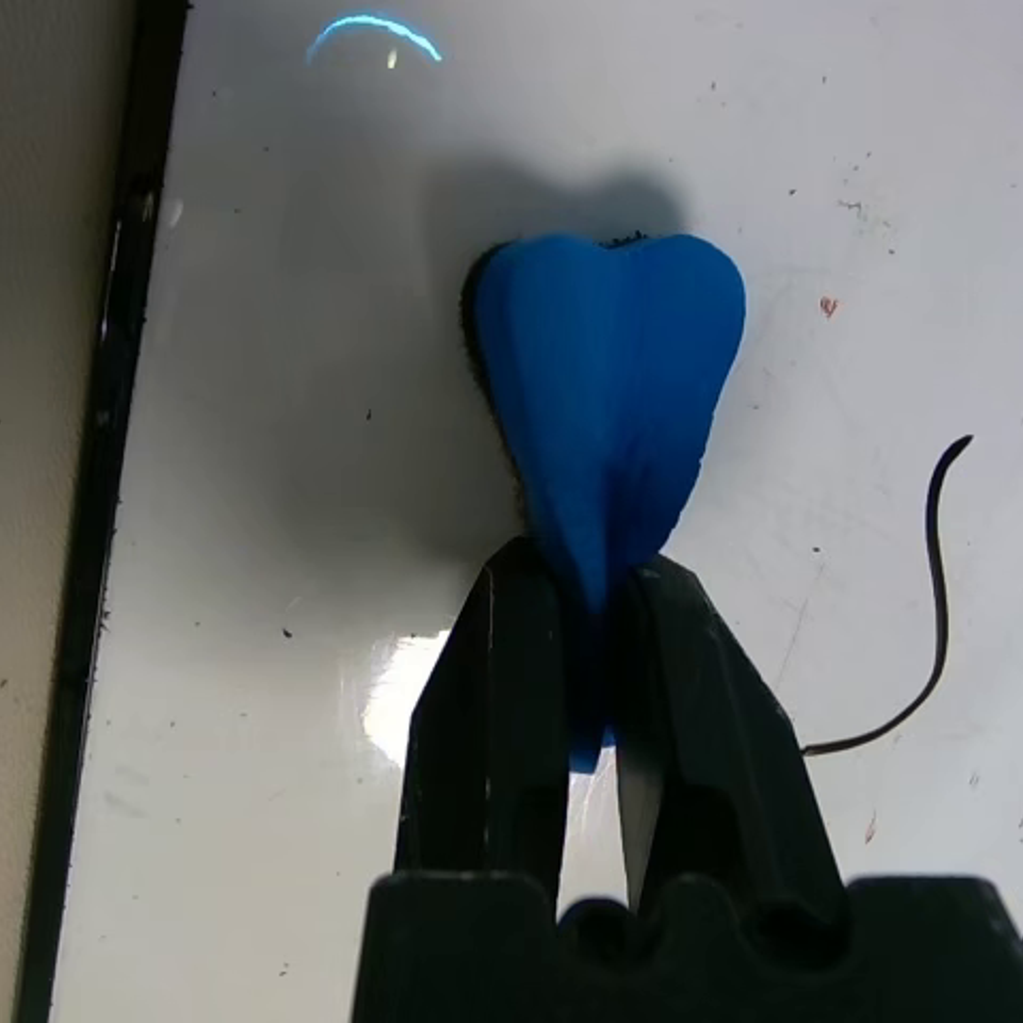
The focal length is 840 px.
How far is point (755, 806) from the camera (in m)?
0.075
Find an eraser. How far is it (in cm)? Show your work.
Position in the image: (606, 380)
Endpoints: (606, 246), (606, 608)
Span in pixels = 608 − 246 = 362 px
Actual span ≈ 4.6 cm
Distance = focal length × actual span / span in pixels = 840 × 4.6 / 362 = 10.7 cm
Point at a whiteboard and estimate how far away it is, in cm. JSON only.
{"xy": [866, 190], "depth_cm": 12.9}
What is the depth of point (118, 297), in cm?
10.0
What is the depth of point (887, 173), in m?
0.129
